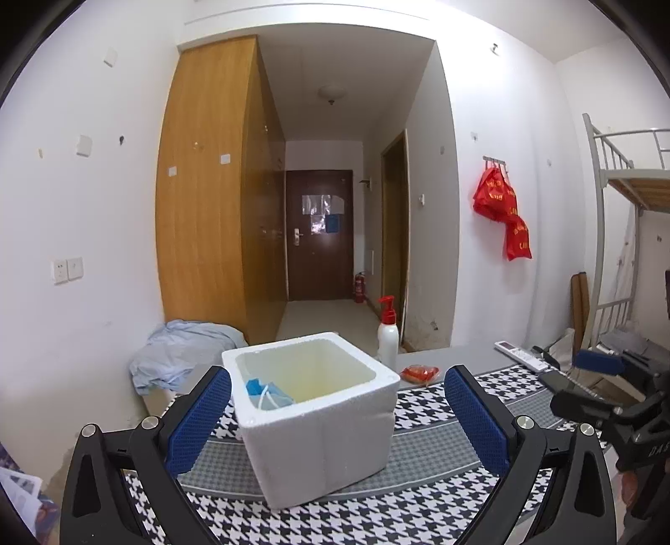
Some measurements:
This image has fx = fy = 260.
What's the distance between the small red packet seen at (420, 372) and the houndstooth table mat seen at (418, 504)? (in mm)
320
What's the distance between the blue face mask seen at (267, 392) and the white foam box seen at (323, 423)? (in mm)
77
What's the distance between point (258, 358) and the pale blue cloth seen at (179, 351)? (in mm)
1069
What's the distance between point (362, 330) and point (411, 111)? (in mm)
2296
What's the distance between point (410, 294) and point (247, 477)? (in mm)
2119
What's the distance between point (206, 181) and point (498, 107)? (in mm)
2041
